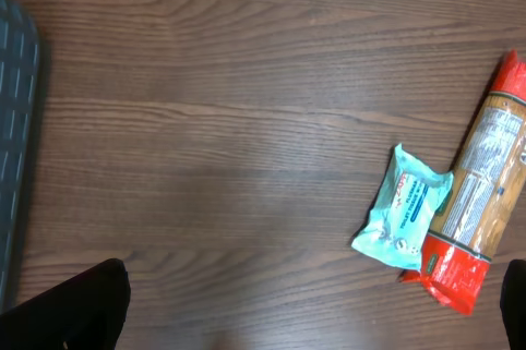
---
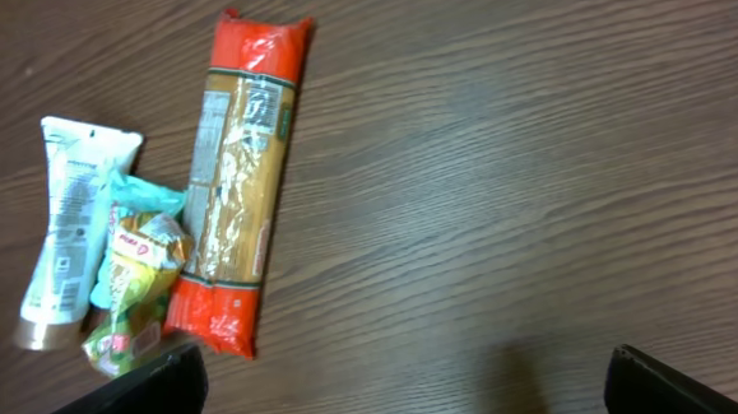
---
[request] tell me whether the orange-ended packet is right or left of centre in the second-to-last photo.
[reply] right
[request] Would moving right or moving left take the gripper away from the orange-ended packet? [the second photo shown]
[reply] right
